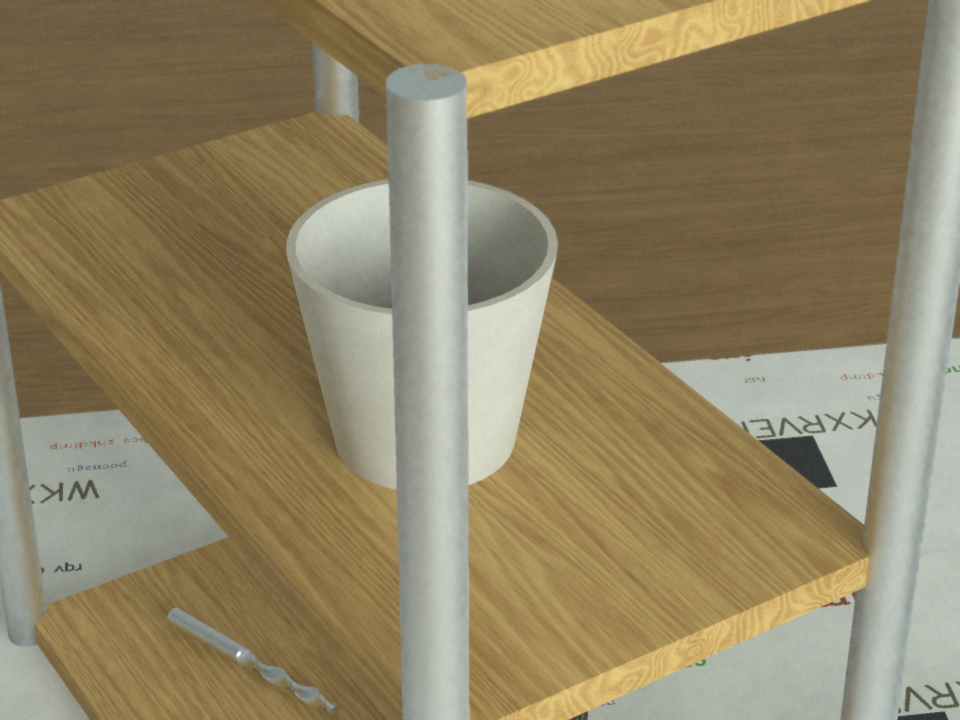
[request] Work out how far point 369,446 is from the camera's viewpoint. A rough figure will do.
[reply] About 709 millimetres.
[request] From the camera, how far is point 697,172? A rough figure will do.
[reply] About 2932 millimetres.
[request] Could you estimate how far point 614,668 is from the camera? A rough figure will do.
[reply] About 646 millimetres.
